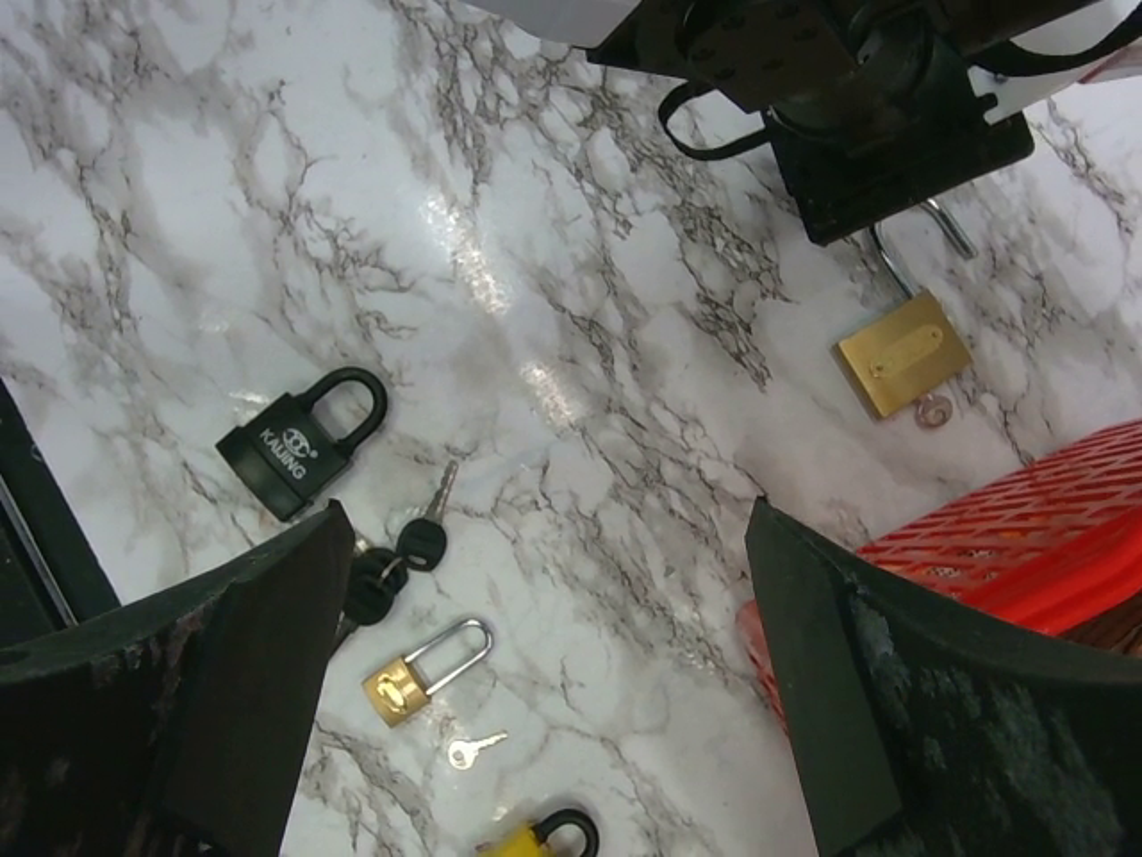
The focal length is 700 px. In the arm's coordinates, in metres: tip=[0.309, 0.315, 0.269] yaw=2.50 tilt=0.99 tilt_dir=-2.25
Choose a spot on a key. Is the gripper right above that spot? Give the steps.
Key: at (422, 543)
Going straight down, the gripper lands at: (540, 518)
Gap right in the picture: about -0.065 m
Gap up in the picture: about -0.013 m
Picture right, in the arm's axes = (cos(yaw), sin(yaw)) = (cos(2.50), sin(2.50)) = (-0.801, 0.598)
Picture up, in the arm's axes = (-sin(yaw), cos(yaw)) = (-0.598, -0.801)
Move = gap right * picture right + gap up * picture up = -0.065 * (-0.801, 0.598) + (-0.013) * (-0.598, -0.801) = (0.060, -0.028) m
Goal = tip + move = (0.309, 0.315) + (0.060, -0.028) = (0.369, 0.287) m
Distance to move = sqrt(0.060^2 + (-0.028)^2) = 0.066 m
Lined up (within 0.02 m)? 0.066 >= 0.02, so no
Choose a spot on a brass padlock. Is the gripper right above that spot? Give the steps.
Brass padlock: at (398, 691)
Going straight down, the gripper lands at: (540, 518)
Gap right in the picture: about -0.077 m
Gap up in the picture: about -0.092 m
Picture right, in the arm's axes = (cos(yaw), sin(yaw)) = (cos(2.50), sin(2.50)) = (-0.801, 0.598)
Picture up, in the arm's axes = (-sin(yaw), cos(yaw)) = (-0.598, -0.801)
Move = gap right * picture right + gap up * picture up = -0.077 * (-0.801, 0.598) + (-0.092) * (-0.598, -0.801) = (0.117, 0.028) m
Goal = tip + move = (0.309, 0.315) + (0.117, 0.028) = (0.426, 0.343) m
Distance to move = sqrt(0.117^2 + 0.028^2) = 0.120 m
Lined up (within 0.02 m)? 0.120 >= 0.02, so no
